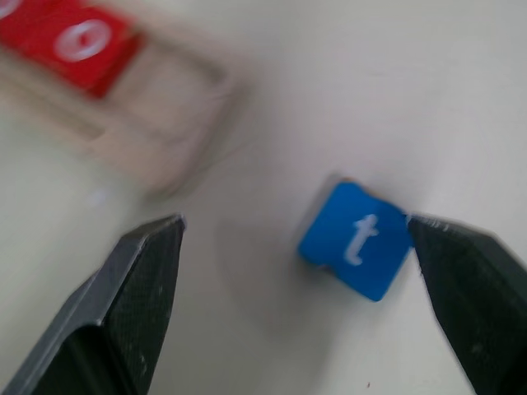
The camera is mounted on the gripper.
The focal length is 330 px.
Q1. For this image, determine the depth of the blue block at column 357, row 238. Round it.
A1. The range from the camera to the blue block at column 357, row 238 is 11 centimeters.

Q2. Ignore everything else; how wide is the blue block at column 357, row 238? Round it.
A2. Edge to edge, the blue block at column 357, row 238 spans 3 centimeters.

